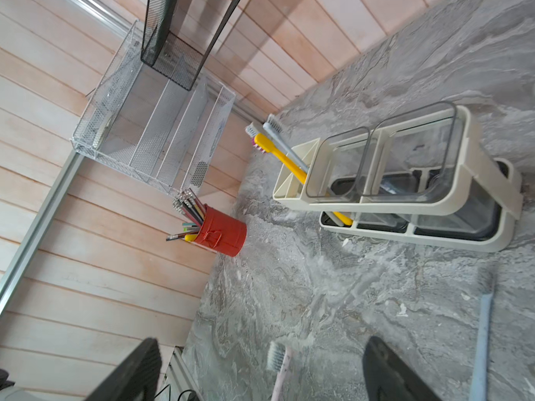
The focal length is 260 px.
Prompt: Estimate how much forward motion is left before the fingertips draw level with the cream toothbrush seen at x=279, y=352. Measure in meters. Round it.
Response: The cream toothbrush seen at x=279, y=352 is 0.21m ahead.

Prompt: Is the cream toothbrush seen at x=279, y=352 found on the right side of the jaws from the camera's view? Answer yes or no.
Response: yes

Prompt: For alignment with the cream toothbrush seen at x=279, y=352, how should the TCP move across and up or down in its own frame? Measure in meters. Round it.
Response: It's 0.02m to the right and 0.29m down.

